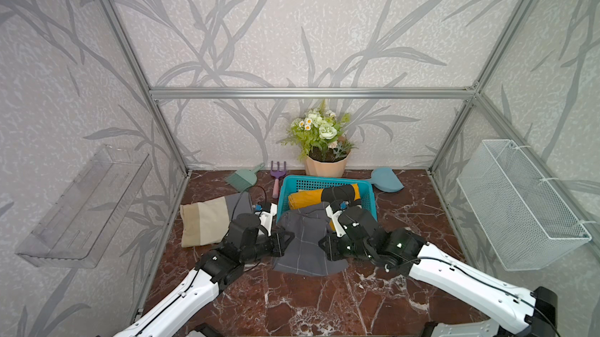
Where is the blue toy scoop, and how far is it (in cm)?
(385, 179), 119.1 cm
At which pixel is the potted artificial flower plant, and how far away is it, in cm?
(317, 139), 92.3 cm
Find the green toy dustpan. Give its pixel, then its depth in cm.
(242, 180), 118.4 cm
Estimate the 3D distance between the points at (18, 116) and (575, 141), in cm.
126.3
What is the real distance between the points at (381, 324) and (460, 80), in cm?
89.3
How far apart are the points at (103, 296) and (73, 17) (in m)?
0.76
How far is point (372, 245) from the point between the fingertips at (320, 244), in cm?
22.5
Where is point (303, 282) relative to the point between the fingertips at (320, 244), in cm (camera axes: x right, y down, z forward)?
-4.5, 16.2, 15.2
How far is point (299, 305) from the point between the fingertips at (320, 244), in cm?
24.7
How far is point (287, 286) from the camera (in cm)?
88.1
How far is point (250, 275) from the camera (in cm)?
90.9
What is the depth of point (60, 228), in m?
0.63
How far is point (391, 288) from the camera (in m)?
0.88
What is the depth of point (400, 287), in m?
0.88
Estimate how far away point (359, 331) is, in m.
0.80
